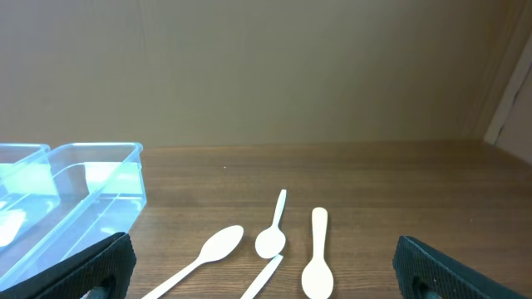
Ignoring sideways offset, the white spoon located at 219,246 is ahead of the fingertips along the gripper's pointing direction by 7.4 inches.
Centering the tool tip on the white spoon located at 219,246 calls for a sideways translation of 2.3 inches to the left.
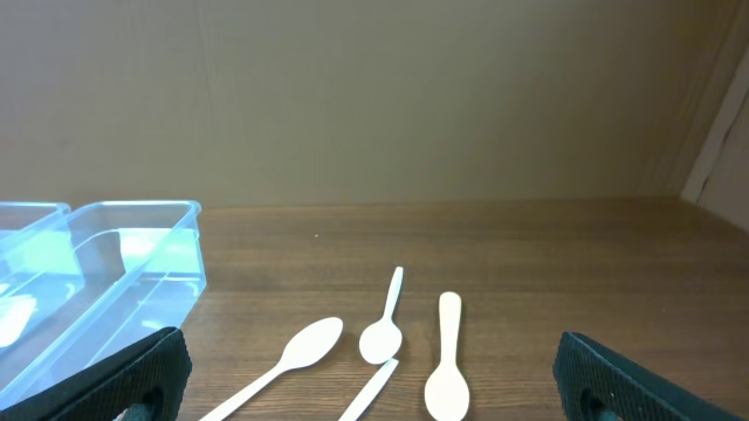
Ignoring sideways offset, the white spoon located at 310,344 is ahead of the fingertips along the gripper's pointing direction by 7.5 inches.
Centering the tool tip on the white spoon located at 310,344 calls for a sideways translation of 2.2 inches to the left.
